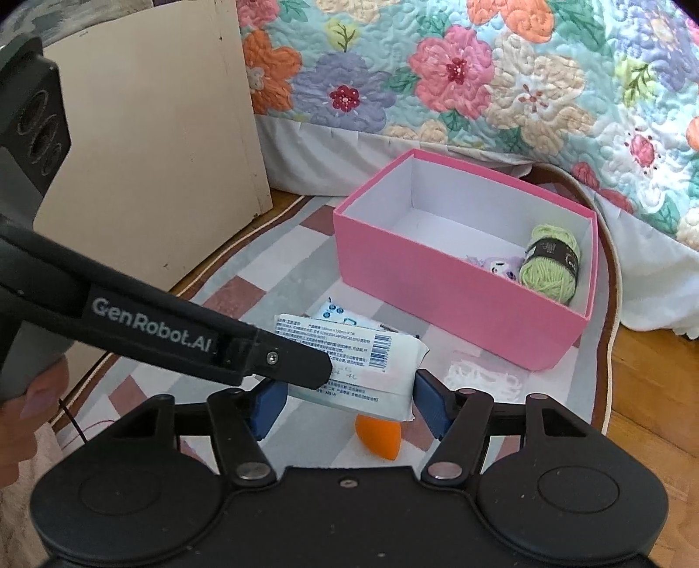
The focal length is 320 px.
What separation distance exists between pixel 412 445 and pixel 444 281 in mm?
161

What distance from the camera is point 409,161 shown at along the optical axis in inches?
17.43

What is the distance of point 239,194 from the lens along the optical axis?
1.554 ft

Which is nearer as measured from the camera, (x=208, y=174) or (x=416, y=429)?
(x=416, y=429)

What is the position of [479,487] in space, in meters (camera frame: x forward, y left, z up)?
(0.047, -0.023, -0.033)

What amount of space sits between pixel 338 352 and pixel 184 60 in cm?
40.4

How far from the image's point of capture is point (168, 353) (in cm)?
7.1

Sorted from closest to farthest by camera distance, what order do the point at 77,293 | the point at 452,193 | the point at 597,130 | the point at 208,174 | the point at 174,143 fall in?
the point at 77,293
the point at 597,130
the point at 174,143
the point at 208,174
the point at 452,193

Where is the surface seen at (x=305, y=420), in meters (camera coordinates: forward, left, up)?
(0.301, 0.043, -0.115)

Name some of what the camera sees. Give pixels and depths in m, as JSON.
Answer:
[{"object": "beige cabinet", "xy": [153, 131], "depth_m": 0.302}, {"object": "flowered quilt", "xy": [481, 79], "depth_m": 0.339}, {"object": "orange sponge", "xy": [378, 439], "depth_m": 0.260}]

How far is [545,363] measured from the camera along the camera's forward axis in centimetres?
29.3

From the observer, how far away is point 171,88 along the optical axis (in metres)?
0.290

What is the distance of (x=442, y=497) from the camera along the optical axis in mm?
47

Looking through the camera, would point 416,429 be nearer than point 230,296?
Yes

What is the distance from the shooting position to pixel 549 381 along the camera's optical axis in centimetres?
30.8

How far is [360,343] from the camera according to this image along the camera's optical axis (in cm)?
14.4

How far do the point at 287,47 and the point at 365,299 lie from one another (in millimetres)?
404

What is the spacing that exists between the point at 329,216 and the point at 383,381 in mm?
423
